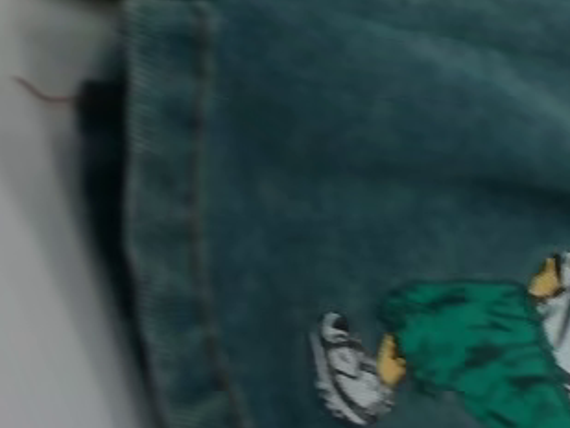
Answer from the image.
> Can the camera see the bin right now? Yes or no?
no
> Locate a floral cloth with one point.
can't see any floral cloth
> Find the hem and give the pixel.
(194,340)
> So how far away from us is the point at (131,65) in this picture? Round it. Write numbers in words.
twenty centimetres
